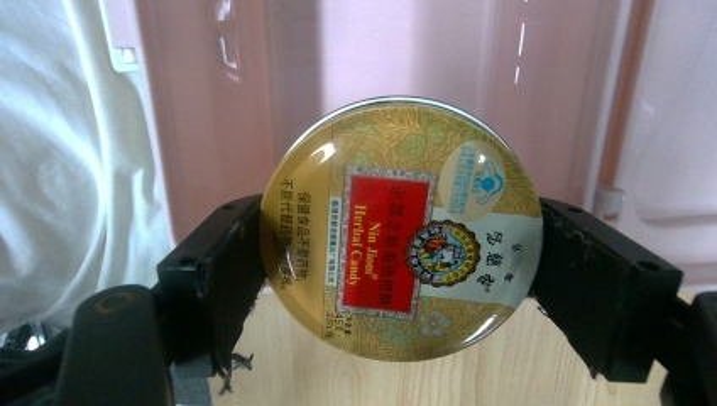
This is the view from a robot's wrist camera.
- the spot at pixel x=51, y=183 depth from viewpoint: 0.267 m
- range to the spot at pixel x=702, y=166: 0.243 m
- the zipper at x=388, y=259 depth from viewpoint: No zipper in view
